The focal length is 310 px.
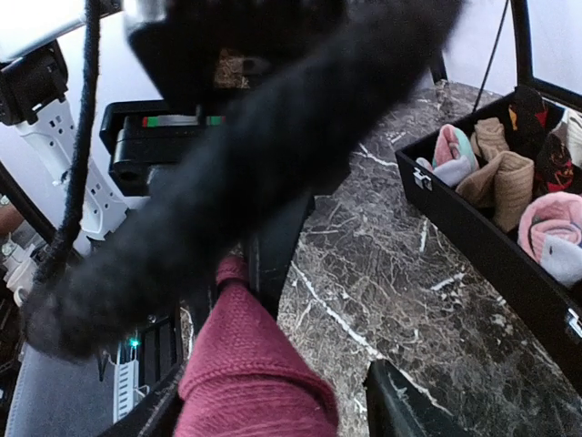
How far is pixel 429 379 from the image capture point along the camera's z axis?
8.94 inches

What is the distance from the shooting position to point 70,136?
0.307m

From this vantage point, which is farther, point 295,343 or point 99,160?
point 99,160

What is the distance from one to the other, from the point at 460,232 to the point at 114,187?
43.3 cm

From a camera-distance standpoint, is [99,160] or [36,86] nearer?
[36,86]

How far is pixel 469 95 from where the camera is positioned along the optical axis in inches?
21.07

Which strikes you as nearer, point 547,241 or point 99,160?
point 547,241

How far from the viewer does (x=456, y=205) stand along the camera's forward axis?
272 millimetres

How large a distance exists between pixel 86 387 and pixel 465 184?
1.902 ft

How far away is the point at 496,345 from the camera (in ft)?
0.711

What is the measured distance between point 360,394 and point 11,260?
4.547 ft

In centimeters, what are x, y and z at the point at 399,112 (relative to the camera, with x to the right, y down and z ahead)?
(24.6, -22.3, 59.6)

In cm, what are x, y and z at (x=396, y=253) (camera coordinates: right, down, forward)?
(13.4, 4.0, 34.7)

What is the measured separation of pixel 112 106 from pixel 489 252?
0.300m

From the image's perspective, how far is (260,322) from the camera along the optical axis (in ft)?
0.283

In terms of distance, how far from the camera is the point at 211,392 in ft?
0.203

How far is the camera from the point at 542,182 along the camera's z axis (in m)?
0.241
